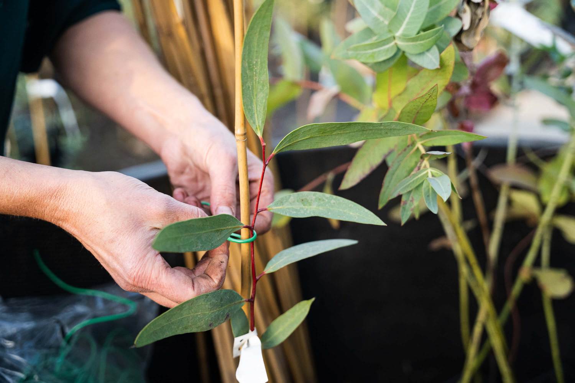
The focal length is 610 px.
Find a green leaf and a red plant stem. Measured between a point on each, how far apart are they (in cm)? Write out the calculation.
Green leaf: pixel (342, 133), depth: about 45.4 cm
Red plant stem: pixel (251, 232), depth: about 49.9 cm
Difference in the image plane: about 10.5 cm
Depth difference = 49.9 - 45.4 = 4.5 cm
Straight-line distance = sqrt(difference in the image plane^2 + depth difference^2) = sqrt(10.5^2 + 4.5^2) = 11.4 cm
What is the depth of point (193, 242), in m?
0.435
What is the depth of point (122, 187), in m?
0.507
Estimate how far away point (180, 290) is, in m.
0.500
